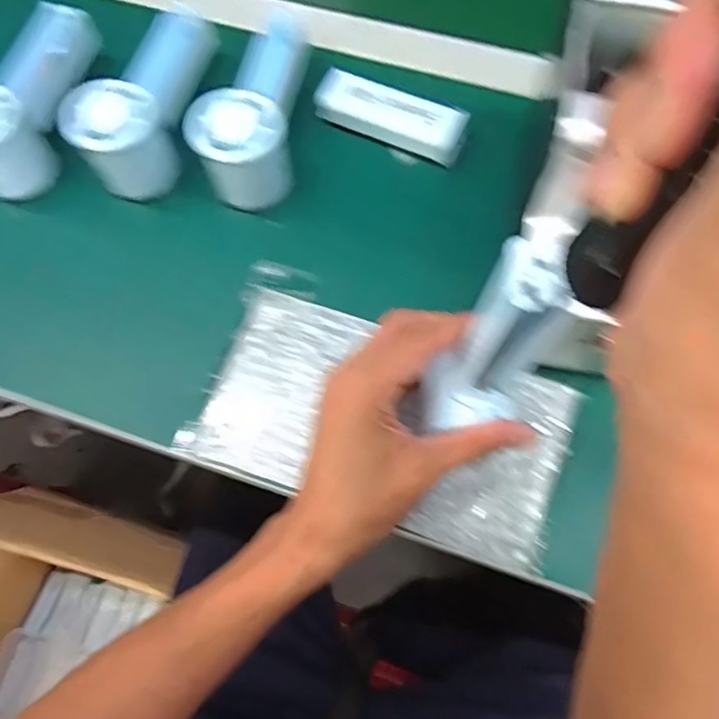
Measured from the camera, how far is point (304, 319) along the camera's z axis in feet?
1.277

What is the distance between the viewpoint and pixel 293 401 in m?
0.374

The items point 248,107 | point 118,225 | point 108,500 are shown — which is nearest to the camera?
point 248,107

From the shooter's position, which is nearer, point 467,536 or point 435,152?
point 467,536

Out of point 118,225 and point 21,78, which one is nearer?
point 21,78

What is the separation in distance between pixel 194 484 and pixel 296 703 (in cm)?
69.5

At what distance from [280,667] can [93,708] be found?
0.189 metres

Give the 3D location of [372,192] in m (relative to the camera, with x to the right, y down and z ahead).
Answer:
(0.014, -0.166, 0.585)

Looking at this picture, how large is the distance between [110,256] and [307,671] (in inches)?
16.06

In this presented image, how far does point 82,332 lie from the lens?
0.566 m

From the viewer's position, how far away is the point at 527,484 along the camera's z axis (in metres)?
0.345

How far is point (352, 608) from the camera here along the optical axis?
0.783 metres

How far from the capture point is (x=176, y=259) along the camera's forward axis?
582mm

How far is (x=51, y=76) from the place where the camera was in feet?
1.483

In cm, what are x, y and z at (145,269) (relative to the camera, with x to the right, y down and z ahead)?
(-20.7, -8.6, 56.7)

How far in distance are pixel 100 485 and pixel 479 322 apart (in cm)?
92.4

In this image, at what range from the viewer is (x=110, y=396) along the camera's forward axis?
2.024 ft

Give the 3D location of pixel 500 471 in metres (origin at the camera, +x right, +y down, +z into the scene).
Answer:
(0.087, 0.069, 0.348)

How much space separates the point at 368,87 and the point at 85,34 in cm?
22.5

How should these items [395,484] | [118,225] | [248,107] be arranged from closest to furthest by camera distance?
[395,484]
[248,107]
[118,225]

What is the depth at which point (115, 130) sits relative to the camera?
396 millimetres

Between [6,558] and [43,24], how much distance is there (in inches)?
28.47

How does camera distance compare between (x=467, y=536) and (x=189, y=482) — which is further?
(x=189, y=482)
